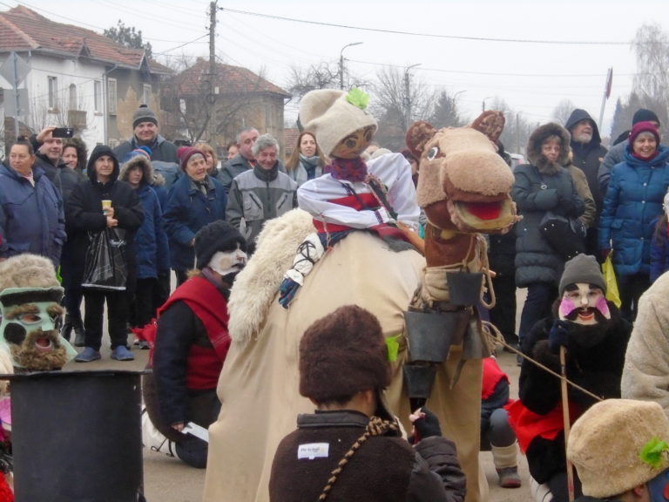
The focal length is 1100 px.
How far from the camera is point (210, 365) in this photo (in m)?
6.25

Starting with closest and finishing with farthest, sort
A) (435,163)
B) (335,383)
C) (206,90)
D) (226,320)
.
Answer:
1. (335,383)
2. (435,163)
3. (226,320)
4. (206,90)

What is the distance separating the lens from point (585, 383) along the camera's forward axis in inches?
193

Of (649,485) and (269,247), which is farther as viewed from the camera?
(269,247)

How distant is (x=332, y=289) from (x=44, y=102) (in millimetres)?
41032

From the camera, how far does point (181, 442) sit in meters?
6.36

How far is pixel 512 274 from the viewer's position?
9.39 meters

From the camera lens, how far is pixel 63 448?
14.1 feet

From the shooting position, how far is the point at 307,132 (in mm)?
4539

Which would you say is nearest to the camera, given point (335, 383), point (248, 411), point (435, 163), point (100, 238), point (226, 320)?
point (335, 383)

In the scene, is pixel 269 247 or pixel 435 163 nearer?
pixel 435 163

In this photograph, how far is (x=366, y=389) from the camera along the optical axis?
3.22 metres

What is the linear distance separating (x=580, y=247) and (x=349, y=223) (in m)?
4.73

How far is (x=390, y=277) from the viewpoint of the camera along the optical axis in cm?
414

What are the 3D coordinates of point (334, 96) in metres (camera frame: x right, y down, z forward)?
(0.00, -0.66, 4.65)

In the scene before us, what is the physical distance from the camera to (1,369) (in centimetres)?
466

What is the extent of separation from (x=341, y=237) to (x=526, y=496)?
7.74 feet

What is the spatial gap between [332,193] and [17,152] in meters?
4.95

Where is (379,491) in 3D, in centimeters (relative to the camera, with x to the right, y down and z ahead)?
(13, 67, 307)

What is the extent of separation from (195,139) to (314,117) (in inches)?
1497

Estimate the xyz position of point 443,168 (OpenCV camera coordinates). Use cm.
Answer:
(36, -27, 366)

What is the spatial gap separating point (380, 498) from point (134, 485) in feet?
5.73

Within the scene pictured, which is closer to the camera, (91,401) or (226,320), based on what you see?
(91,401)
